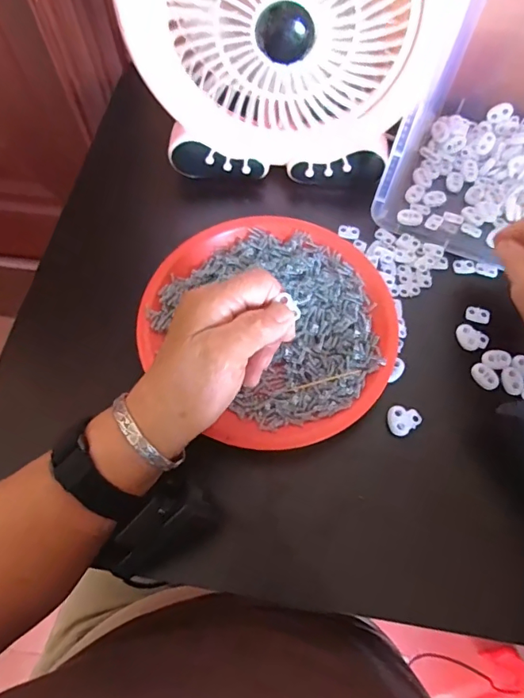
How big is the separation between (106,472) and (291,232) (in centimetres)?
24.9

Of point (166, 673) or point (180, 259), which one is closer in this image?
point (166, 673)

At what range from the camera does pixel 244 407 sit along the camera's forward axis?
1.199ft

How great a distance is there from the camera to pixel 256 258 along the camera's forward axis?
40.8cm

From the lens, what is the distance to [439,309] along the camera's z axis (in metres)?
0.411

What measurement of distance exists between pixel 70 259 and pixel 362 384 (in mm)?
297

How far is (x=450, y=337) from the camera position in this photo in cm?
40.0

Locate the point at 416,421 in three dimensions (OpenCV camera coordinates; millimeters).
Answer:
(118, 55, 367)

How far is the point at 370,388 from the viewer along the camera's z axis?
354mm

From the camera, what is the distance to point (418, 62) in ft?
1.224

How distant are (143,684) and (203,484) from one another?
0.426ft

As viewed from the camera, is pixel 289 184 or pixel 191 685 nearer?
pixel 191 685

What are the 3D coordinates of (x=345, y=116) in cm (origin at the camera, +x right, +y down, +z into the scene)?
(7.1, -19.8, 40.9)

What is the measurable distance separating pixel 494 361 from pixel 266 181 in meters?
0.263

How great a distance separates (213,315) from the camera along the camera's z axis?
27.0 cm

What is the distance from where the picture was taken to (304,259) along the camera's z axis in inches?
16.02

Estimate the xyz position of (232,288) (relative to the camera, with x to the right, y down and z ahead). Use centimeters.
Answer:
(-1.7, -3.5, 27.8)

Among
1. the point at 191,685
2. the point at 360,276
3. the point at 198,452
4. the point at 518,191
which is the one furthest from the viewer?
the point at 518,191

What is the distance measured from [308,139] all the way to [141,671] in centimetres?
40.9

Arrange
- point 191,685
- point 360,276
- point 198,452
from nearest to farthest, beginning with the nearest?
point 191,685 → point 198,452 → point 360,276

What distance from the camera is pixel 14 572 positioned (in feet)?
0.888

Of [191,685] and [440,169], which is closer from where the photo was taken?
[191,685]

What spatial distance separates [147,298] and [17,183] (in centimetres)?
122.3
